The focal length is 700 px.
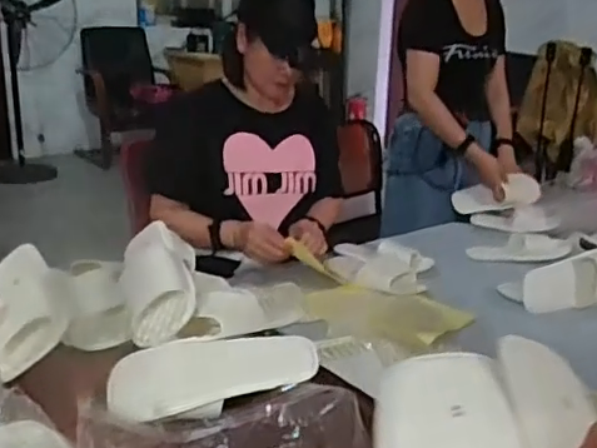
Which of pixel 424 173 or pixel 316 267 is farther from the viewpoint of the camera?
pixel 424 173

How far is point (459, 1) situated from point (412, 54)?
23.1 cm

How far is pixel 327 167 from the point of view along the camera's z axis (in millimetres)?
1773

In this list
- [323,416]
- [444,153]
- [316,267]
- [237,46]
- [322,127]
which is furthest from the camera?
[444,153]

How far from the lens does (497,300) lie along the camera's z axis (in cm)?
138.2

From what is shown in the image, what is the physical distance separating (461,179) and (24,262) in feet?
4.55

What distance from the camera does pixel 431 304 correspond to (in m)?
1.28

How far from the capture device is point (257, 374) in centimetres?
79.1

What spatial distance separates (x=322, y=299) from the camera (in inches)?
52.84

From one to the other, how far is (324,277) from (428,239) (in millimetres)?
432

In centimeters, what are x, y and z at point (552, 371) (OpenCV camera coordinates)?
(17.8, 10.3, 48.1)

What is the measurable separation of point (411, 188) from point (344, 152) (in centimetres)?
78.1

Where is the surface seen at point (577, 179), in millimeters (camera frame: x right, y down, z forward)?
(951, -151, 2338)

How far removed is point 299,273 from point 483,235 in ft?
1.65

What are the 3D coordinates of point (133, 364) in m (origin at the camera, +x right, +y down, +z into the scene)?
(-0.194, 0.166, 0.832)

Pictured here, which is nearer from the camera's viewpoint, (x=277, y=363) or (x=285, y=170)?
(x=277, y=363)

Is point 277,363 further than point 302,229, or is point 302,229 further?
point 302,229

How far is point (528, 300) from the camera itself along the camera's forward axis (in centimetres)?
137.0

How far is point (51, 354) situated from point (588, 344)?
2.998ft

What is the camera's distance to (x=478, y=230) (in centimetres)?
175.9

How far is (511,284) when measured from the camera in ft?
5.21

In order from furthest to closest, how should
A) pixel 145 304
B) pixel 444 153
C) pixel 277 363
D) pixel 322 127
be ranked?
1. pixel 444 153
2. pixel 322 127
3. pixel 145 304
4. pixel 277 363

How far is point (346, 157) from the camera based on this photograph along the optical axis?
2910 millimetres
